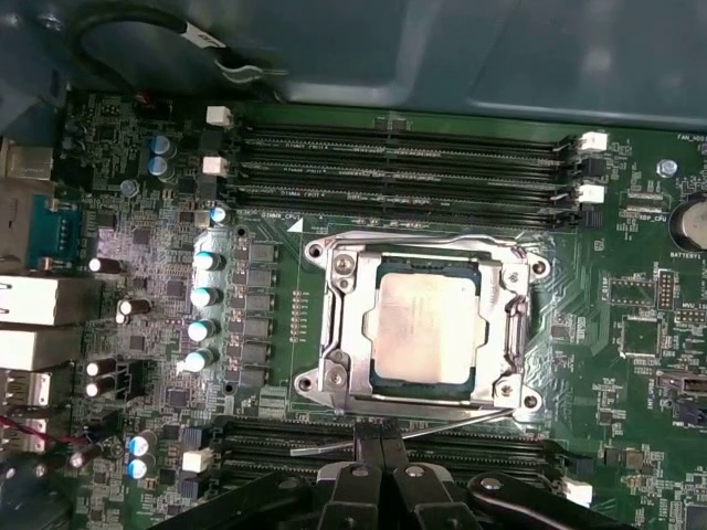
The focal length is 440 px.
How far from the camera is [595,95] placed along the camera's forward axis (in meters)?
0.165

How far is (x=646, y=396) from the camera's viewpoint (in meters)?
0.182

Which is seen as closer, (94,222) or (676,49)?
(676,49)

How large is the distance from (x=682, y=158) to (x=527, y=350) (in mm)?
106

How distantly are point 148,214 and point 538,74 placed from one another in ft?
0.531

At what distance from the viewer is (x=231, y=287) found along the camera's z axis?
0.184 m

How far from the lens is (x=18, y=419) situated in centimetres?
16.8

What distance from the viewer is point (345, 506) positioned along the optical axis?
90mm

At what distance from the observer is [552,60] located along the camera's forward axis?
0.469 feet

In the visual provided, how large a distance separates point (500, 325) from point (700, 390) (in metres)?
0.081

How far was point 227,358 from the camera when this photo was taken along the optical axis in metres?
0.183

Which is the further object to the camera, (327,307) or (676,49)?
(327,307)

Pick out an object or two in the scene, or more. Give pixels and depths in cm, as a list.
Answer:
- cpu cover (345, 319): 17.8 cm

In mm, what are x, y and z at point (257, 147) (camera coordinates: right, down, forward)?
(-39, -51, 182)

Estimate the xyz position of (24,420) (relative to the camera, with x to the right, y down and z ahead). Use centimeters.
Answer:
(-12.6, 5.8, 16.8)

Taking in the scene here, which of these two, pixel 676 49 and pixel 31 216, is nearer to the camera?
pixel 676 49

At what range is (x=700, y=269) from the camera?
183 millimetres

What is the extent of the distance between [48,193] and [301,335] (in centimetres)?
12.2
